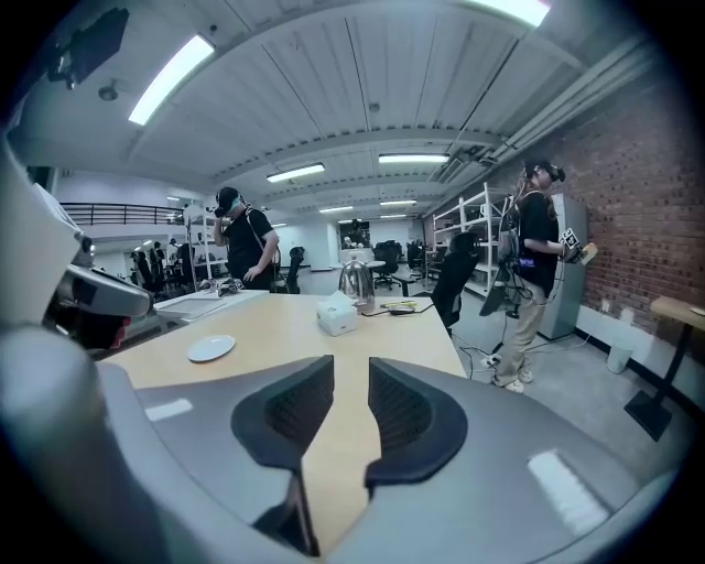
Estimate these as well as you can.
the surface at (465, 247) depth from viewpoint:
42 inches.
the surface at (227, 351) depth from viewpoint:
15 inches.
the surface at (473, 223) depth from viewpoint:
100 inches.
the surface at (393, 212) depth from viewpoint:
190 inches.
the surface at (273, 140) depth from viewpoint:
81 inches.
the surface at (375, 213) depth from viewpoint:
193 inches.
